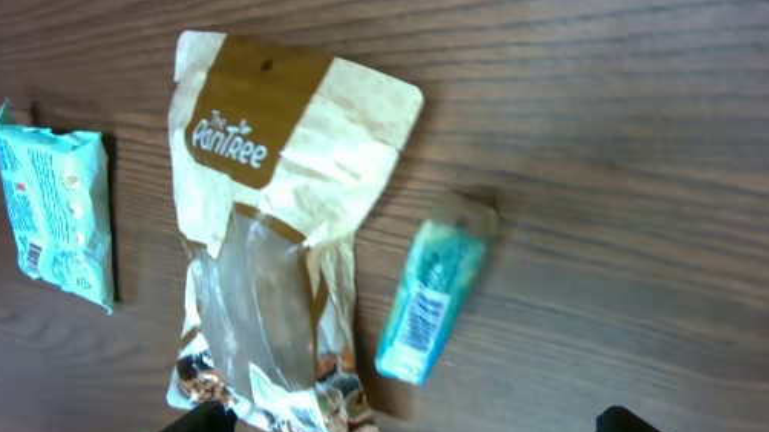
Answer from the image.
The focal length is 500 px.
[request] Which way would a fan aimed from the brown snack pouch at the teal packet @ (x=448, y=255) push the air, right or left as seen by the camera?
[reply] right
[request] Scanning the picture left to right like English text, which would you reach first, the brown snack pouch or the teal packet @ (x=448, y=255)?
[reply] the brown snack pouch
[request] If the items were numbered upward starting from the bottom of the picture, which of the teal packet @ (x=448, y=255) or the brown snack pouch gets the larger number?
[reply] the brown snack pouch
